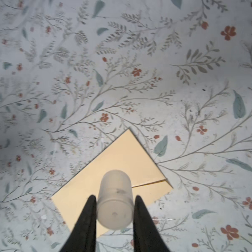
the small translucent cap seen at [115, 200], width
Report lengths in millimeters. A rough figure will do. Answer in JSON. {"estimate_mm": 21}
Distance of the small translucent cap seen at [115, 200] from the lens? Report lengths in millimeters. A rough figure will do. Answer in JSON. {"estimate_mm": 80}
